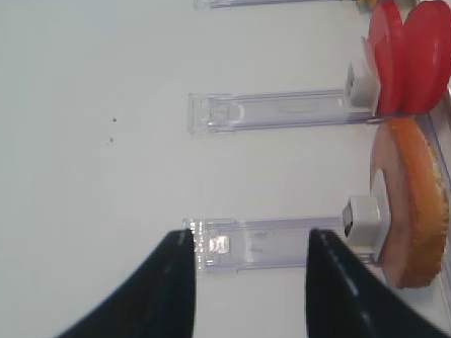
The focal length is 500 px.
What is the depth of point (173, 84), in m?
0.421
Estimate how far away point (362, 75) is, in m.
0.357
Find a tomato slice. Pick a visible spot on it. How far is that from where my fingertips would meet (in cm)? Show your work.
Where the fingertips would meet: pixel (251, 248), depth: about 12.1 cm
Tomato slice: pixel (430, 27), depth: about 33.4 cm
Forward = object depth - fingertip depth = 33.4 - 12.1 = 21.3 cm
Right of the fingertips: about 12.1 cm
Down from the fingertips: about -9.9 cm
Distance = sqrt(forward^2 + right^2 + down^2) = sqrt(21.3^2 + 12.1^2 + (-9.9)^2) = 26.4 cm
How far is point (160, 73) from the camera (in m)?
0.430
